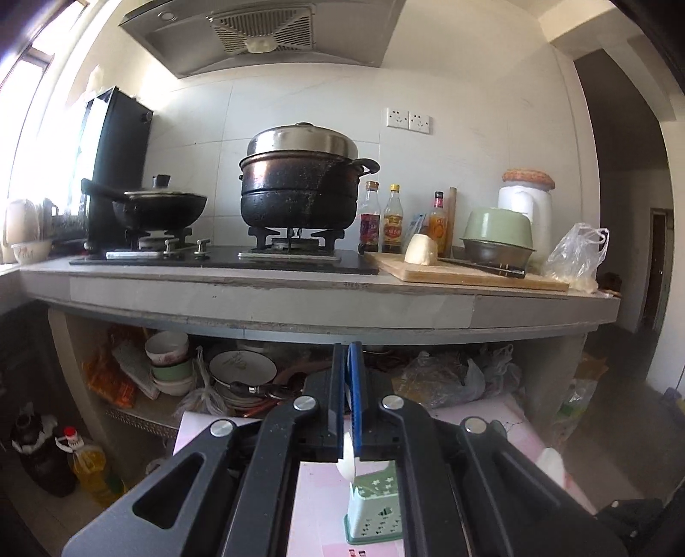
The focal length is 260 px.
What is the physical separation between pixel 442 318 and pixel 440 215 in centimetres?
60.9

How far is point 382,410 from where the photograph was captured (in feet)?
0.25

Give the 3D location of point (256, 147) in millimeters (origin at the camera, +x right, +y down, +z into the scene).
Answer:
(-181, -295, 472)

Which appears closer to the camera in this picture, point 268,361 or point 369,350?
point 268,361

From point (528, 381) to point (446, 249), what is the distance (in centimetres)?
54.8

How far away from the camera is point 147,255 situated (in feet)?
1.46

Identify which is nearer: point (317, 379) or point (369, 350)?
point (317, 379)

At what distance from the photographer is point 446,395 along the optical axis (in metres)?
0.57

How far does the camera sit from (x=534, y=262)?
64.4cm

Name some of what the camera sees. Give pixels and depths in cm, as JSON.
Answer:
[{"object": "cutting board", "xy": [467, 272], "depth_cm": 43.0}, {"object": "black steamer pot", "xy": [300, 184], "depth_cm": 46.7}, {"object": "holder", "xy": [375, 506], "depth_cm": 19.6}, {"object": "wok", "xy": [161, 208], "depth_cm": 51.3}, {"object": "grey counter", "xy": [274, 296], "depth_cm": 36.9}]

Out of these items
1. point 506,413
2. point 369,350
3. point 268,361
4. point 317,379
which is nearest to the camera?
point 317,379

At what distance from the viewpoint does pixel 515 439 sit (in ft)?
1.29

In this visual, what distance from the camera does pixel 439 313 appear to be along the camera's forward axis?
392 mm

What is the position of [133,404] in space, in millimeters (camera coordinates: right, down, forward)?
(-616, 342, 535)

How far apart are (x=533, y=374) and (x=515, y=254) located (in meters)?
0.36

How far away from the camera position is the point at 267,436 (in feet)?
0.21

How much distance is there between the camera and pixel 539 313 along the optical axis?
41.0 centimetres

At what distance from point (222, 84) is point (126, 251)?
0.81m
